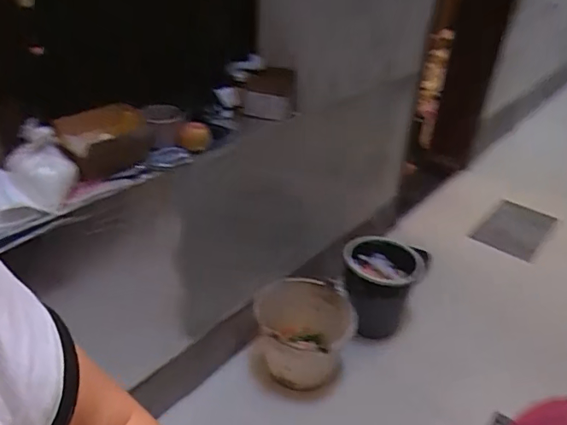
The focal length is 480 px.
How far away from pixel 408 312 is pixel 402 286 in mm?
97

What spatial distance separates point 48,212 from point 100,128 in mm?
247

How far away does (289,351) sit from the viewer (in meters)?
1.400

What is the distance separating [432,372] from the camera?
1499mm

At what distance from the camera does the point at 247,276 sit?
163.6cm

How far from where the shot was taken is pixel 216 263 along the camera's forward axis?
161.6 cm

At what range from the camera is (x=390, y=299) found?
1.541 meters

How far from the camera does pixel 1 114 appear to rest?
95.2 cm

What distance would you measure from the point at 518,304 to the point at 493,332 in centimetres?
11.8

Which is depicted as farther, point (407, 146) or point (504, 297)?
point (407, 146)

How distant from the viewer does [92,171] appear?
3.293 feet

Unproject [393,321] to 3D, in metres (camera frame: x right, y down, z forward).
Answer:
(0.361, 0.359, 1.577)

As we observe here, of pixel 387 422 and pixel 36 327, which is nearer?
pixel 36 327

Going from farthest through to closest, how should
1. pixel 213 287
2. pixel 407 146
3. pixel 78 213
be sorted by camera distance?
pixel 407 146, pixel 213 287, pixel 78 213

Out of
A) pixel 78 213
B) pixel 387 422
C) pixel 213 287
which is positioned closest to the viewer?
pixel 78 213

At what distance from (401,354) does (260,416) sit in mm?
499

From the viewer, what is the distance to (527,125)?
260.7cm

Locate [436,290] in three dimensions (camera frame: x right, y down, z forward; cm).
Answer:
(48.7, 24.8, 152.3)

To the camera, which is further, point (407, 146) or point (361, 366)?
point (407, 146)

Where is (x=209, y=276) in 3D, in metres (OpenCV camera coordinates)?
(-0.252, 0.218, 1.634)

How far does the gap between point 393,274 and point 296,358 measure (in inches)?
19.08

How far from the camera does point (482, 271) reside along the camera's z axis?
152.1 cm

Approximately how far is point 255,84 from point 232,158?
0.206m
